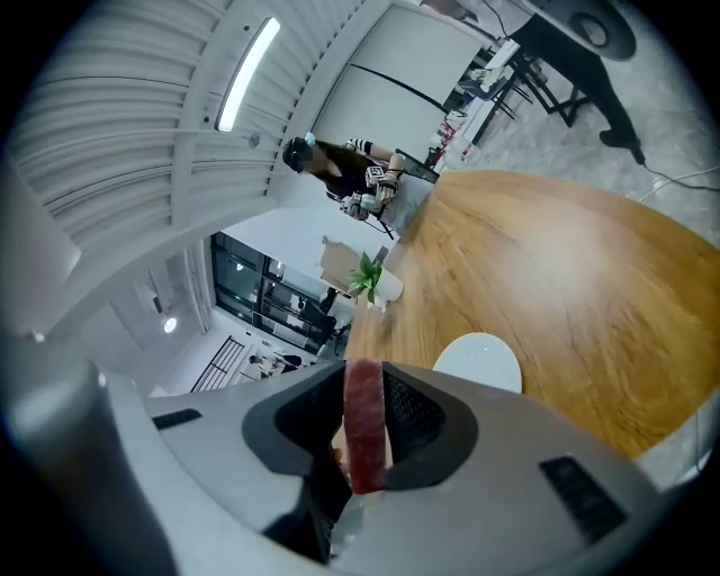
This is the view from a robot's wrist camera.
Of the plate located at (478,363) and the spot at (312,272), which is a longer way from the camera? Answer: the spot at (312,272)
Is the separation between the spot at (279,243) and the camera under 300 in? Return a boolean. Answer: true
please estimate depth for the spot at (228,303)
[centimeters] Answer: 513.9 cm
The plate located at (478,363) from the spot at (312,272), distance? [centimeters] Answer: 384.5 cm
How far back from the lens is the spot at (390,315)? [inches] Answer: 23.0 in
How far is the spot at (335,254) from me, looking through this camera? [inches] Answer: 134.5 in
